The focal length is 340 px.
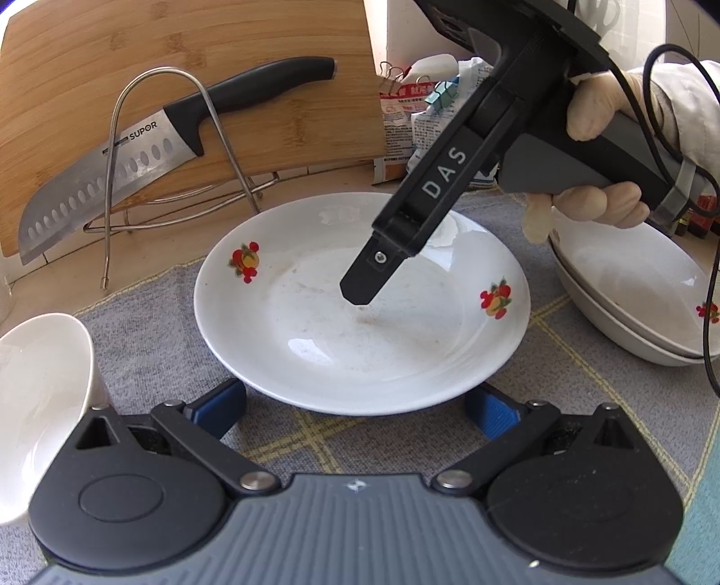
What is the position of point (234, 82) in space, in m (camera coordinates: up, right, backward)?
(0.156, -0.087, -0.189)

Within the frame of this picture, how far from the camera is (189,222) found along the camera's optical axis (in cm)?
28.3

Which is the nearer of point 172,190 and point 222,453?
point 222,453

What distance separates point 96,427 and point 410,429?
124 millimetres

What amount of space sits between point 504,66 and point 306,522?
15.9 centimetres

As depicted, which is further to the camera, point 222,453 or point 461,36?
point 461,36

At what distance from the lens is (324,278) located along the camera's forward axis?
21.2 centimetres

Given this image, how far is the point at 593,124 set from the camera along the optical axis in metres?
0.110

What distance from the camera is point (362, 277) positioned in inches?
6.49

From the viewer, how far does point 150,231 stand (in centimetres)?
27.4

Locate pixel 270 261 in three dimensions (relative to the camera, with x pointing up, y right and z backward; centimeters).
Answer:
(2.7, -5.7, -21.8)

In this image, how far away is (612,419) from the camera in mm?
73

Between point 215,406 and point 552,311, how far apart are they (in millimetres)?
205

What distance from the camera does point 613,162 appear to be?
0.123 m

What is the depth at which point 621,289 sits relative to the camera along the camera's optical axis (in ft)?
0.691

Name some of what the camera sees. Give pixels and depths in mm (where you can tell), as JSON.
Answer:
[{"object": "bamboo cutting board", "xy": [195, 38], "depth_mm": 180}, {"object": "grey mat", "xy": [149, 333], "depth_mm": 182}, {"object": "wire rack", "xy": [216, 135]}, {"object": "knife", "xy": [135, 153], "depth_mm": 189}]

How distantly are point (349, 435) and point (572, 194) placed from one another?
0.163m

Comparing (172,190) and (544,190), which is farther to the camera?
(172,190)
